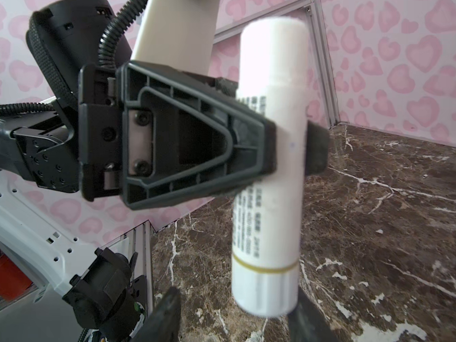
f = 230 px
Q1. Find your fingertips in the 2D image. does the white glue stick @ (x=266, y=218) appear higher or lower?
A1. higher

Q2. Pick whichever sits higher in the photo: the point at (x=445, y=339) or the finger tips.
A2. the finger tips

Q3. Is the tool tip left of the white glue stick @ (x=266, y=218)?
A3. yes

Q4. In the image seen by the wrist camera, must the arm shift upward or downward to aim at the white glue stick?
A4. up

